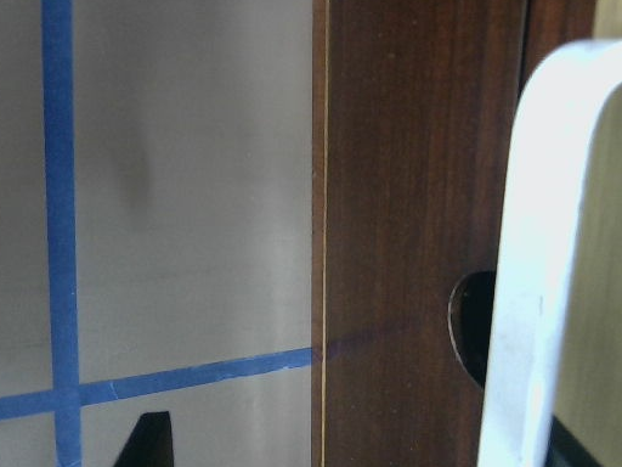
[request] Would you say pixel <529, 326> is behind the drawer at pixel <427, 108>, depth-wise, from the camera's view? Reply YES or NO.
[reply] NO.
